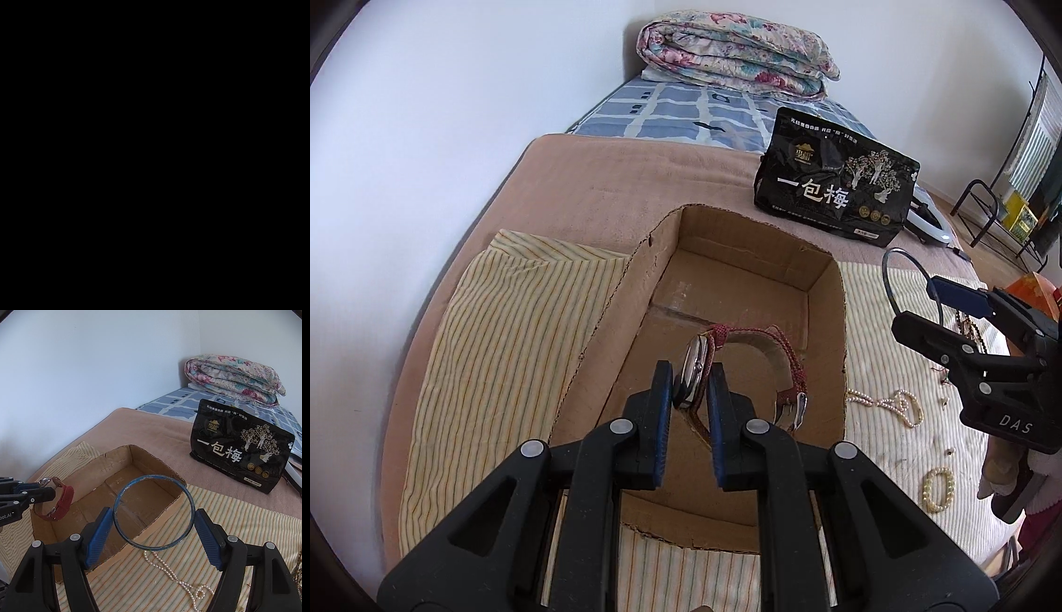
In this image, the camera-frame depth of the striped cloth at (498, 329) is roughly 230 millimeters.
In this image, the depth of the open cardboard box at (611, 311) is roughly 196 millimeters.
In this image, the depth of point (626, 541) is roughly 153 millimeters.
